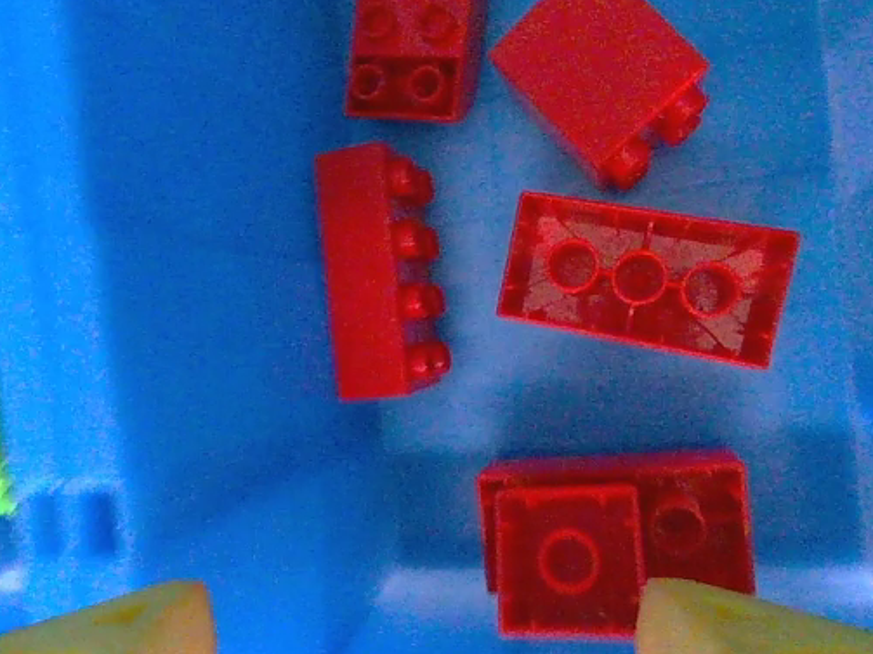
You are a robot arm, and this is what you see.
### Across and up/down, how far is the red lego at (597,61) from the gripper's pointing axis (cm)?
right: 3.9 and up: 6.6

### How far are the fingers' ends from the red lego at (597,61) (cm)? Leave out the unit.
12.3

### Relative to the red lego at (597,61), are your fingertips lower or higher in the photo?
lower

